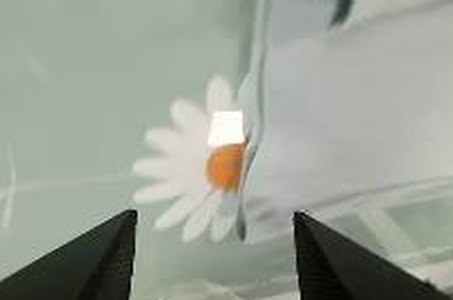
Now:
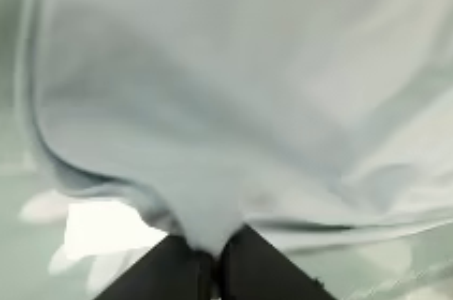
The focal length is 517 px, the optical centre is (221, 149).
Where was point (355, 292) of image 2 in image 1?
[412, 256]
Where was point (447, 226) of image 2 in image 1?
out of view
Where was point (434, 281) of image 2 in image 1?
out of view
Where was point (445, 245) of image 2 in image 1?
out of view
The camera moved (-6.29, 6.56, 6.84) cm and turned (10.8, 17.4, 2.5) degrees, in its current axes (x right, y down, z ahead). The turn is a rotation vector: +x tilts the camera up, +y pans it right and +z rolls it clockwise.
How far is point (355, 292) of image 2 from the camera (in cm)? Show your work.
Match in image 1: (412, 256)
Lens distortion: small
Corrected for the turn = (412, 256) rotated by (-10.8, -17.4, -2.5) degrees = (259, 348)
Disparity in x = 259 - 355 = -96 px
Pixels from centre = 259 - 221 = 38 px
Depth = (focal length * move right - pixels from centre * move ahead) / disparity = (517 * (-6.29) - 38 * 6.84) / (-96) = (-3251.93 - 259.92) / (-96) = -3511.85 / (-96) = 36.6 cm
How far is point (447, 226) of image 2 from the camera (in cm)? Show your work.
Match in image 1: out of view, so can't triangulate
Depth by eye: about 40.8 cm
